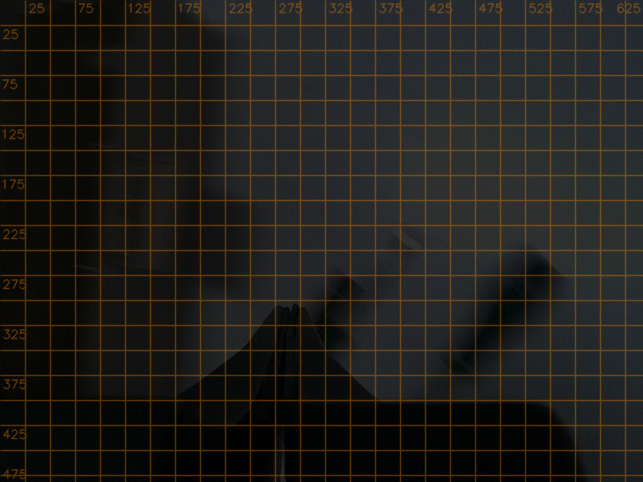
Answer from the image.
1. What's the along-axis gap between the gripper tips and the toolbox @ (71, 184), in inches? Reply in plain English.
12 inches in the pointing direction.
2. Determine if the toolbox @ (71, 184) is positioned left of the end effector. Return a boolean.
True
